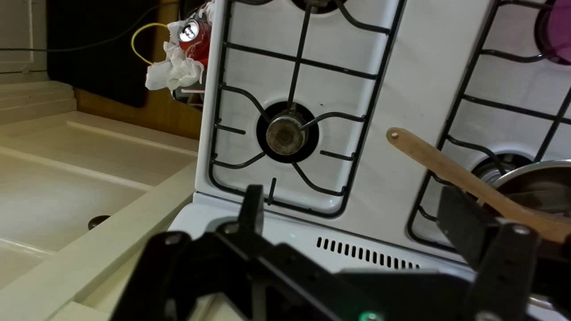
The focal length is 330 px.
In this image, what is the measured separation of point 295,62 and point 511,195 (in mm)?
343

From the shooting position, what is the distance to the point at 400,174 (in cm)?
48.3

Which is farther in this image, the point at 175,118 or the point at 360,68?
the point at 175,118

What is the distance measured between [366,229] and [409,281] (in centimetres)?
44.4

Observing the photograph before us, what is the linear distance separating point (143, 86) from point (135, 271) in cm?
151.2

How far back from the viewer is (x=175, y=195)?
72.6 centimetres

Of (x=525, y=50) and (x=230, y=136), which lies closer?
(x=525, y=50)

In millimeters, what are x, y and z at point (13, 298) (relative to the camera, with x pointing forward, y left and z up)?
(415, 349, -174)

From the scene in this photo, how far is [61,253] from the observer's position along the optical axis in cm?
50.8

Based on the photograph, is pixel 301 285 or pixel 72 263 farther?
pixel 72 263

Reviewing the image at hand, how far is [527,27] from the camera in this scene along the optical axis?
39.9cm

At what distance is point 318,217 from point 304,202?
0.111 feet

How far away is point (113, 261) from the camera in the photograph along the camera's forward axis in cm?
50.8

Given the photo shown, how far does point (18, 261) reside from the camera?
0.658 meters

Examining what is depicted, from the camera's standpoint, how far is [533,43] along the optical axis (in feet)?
1.325

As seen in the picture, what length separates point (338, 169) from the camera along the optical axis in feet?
1.649

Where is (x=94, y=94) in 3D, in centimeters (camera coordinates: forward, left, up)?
(149.1, 88.1, 30.8)
